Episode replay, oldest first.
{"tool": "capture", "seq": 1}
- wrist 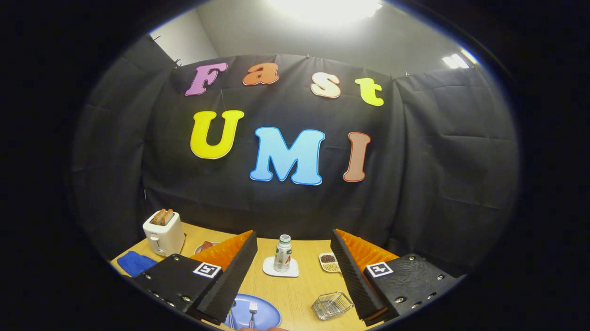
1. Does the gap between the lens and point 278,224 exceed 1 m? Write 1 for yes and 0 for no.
0
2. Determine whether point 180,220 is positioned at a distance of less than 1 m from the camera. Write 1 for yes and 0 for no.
1
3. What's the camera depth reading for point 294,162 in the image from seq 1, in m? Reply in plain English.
About 0.710 m from the camera.
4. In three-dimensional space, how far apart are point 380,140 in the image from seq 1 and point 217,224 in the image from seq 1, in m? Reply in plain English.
My estimate is 1.024 m.
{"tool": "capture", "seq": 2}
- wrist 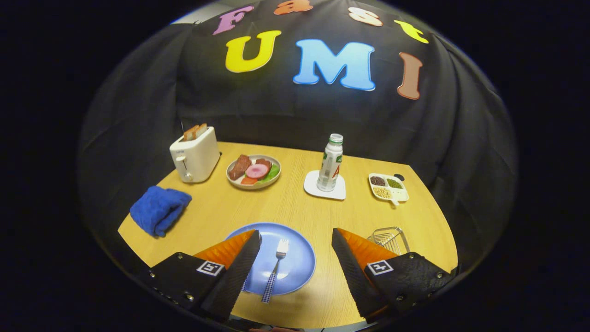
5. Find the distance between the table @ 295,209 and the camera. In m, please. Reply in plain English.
Approximately 0.405 m.
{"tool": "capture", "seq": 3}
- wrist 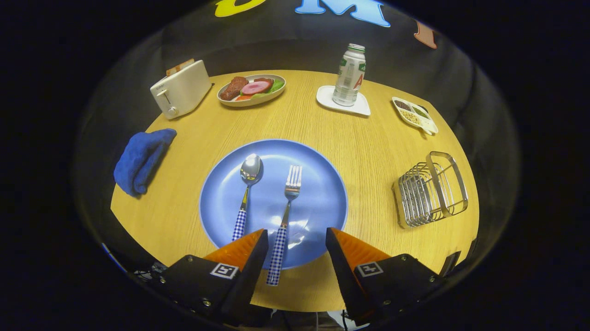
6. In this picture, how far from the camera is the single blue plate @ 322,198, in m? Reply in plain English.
0.204 m, roughly.
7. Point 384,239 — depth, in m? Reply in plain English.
I'd estimate 0.175 m.
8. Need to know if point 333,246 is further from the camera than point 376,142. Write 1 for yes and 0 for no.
0
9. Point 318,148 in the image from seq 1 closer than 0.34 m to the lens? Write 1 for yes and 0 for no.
0
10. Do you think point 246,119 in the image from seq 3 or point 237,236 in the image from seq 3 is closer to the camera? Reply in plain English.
Point 237,236 in the image from seq 3 is closer to the camera.
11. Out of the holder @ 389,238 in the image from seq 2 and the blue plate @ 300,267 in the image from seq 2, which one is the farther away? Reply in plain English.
Farther: the holder
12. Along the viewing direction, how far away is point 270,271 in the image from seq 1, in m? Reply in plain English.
Point 270,271 in the image from seq 1 sits about 0.420 m away.
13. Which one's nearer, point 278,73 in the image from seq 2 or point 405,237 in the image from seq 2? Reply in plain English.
Pretty sure it's point 405,237 in the image from seq 2.
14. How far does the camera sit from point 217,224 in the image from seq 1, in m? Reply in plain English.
0.682 m, roughly.
